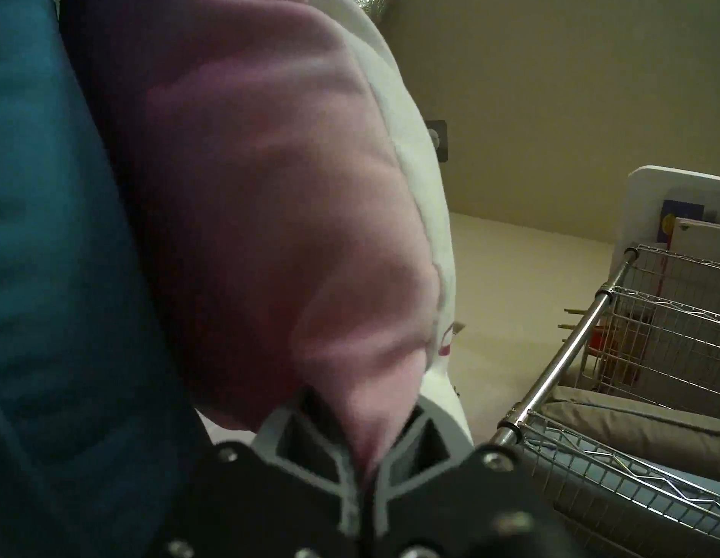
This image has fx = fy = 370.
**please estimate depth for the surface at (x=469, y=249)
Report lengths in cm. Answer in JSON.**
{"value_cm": 210}

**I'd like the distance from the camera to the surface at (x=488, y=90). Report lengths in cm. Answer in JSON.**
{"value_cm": 210}

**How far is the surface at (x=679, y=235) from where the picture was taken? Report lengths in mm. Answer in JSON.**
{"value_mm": 721}

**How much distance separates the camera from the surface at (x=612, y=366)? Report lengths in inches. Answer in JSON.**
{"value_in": 37}

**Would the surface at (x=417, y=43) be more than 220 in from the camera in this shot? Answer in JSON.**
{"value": false}

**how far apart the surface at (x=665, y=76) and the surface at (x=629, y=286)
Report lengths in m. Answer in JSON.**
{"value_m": 1.33}

